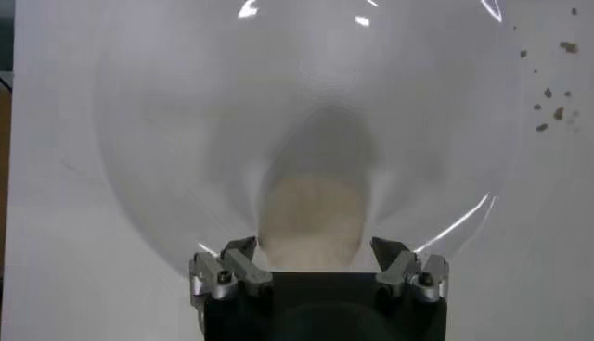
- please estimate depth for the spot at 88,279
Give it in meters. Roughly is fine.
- approximately 0.25 m
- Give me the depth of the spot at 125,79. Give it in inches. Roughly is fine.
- approximately 9 in
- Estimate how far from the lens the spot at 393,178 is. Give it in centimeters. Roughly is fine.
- approximately 25 cm
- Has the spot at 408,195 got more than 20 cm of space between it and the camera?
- yes
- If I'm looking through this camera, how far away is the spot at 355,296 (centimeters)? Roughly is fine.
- approximately 15 cm
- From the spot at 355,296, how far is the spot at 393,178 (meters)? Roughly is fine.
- approximately 0.13 m
